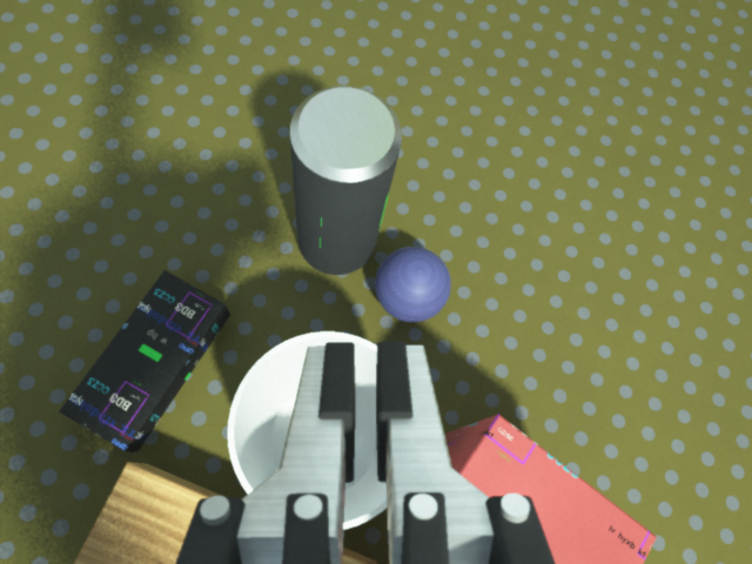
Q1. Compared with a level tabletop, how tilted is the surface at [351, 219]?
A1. 90°

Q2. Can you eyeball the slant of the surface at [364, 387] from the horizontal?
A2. 77°

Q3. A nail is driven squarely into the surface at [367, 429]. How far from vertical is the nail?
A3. 0°

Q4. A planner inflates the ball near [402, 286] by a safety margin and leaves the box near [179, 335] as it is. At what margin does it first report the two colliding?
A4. 92 millimetres

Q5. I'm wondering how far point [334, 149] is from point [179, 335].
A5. 153 millimetres

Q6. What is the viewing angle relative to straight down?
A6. 20°

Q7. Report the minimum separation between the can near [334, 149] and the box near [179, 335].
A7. 60 millimetres

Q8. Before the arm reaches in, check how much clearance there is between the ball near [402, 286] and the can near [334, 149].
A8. 11 millimetres

